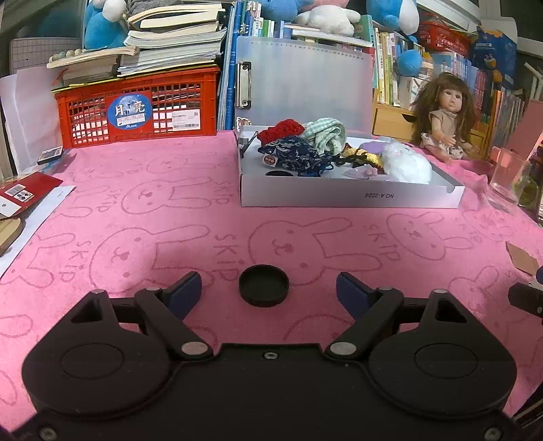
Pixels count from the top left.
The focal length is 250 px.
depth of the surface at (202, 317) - 15 centimetres.
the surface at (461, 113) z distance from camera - 49 centimetres.
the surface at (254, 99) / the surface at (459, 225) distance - 44 centimetres.
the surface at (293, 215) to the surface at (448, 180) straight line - 26 centimetres.
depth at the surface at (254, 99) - 49 centimetres.
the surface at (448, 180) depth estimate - 31 centimetres.
